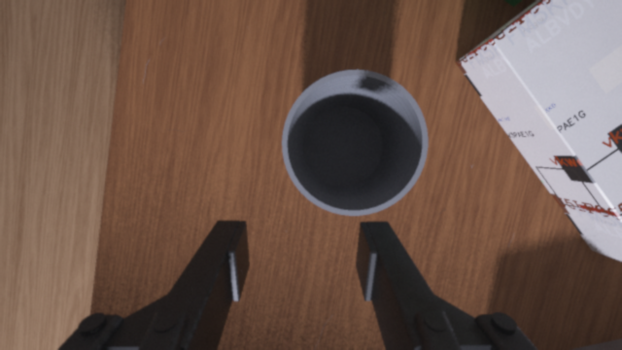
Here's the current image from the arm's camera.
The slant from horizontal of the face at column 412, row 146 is 90 degrees.
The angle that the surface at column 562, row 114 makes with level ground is 0 degrees.
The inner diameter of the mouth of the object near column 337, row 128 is 6 cm.
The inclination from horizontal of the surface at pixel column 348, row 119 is 0 degrees.
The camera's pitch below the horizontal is 84 degrees.
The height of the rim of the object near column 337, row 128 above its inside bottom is 9 cm.
